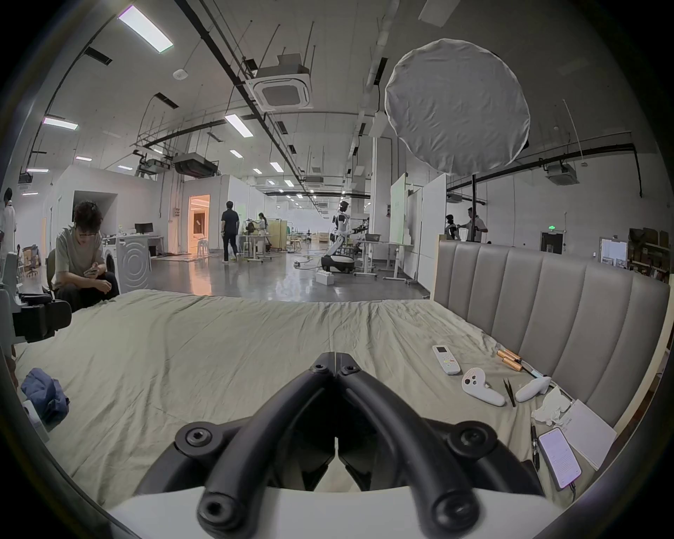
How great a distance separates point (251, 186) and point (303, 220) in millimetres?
2672

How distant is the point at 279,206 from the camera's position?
6946 mm

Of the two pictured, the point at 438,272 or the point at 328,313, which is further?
the point at 438,272

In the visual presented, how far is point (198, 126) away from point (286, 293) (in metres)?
4.91

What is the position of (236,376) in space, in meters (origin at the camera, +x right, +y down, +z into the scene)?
(-0.251, 0.265, 0.409)

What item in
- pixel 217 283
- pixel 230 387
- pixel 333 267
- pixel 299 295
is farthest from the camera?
pixel 333 267

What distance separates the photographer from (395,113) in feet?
2.97

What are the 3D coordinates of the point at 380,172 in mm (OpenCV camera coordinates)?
(1294, -2942, 5499)

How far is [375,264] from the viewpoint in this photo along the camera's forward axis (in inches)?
214.09

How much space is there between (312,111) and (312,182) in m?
2.69

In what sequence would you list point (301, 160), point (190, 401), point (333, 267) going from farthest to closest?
1. point (301, 160)
2. point (333, 267)
3. point (190, 401)

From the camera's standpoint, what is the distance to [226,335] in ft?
1.95

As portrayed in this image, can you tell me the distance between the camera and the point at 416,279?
11.289 ft

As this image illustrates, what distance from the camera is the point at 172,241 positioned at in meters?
5.45

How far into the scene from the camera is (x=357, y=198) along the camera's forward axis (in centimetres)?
680.8

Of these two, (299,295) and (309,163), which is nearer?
(299,295)

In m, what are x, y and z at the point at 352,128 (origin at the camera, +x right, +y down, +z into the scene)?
(0.510, -4.720, 5.553)

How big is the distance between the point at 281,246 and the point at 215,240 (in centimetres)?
241.1

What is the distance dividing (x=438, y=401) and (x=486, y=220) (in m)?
9.36

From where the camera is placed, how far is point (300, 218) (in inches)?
270.64

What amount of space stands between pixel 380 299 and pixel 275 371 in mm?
2310

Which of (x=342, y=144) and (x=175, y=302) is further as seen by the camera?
(x=342, y=144)

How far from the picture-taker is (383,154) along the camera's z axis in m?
5.40
